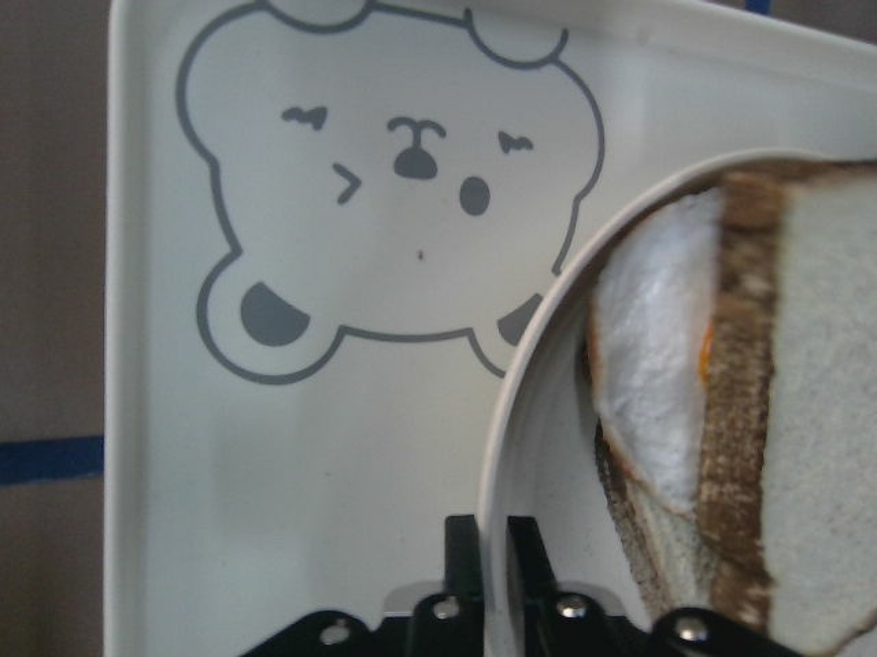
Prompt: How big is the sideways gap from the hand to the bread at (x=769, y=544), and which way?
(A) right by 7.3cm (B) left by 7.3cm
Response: (A) right by 7.3cm

